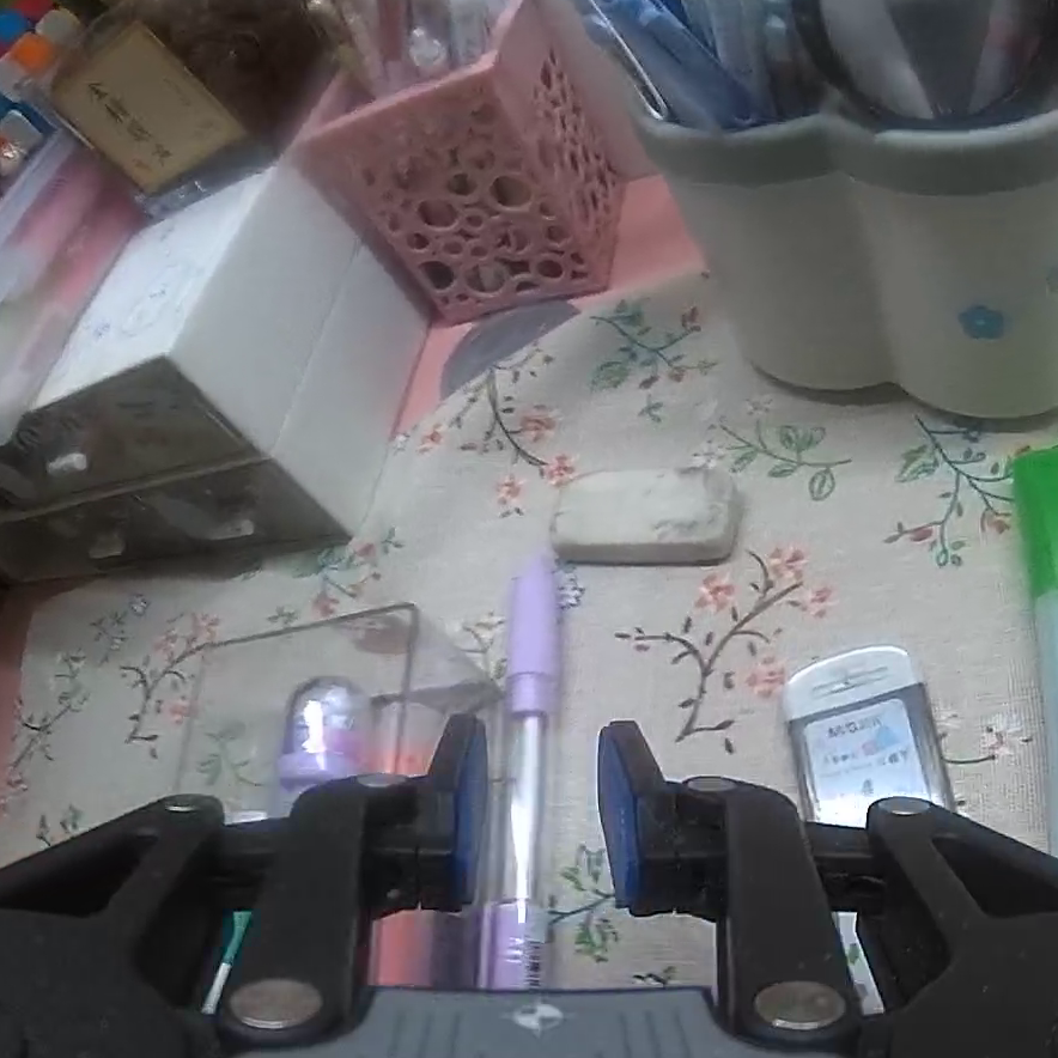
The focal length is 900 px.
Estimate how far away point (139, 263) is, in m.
0.276
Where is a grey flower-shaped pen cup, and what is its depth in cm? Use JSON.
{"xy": [911, 263], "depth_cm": 17.8}
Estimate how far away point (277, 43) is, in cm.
26.2
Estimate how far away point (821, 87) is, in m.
0.163
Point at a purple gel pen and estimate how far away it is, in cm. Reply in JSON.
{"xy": [529, 721], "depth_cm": 22.5}
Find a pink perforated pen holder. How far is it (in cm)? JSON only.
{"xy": [480, 180], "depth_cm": 27.6}
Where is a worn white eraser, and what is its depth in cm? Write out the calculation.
Position in the image: (645, 517)
Edges: (552, 516), (741, 516)
Span in pixels = 741 - 552 = 189 px
Physical span ≈ 5.3 cm
Depth = focal length · physical span / span in pixels = 900 · 5.3 / 189 = 25.2 cm
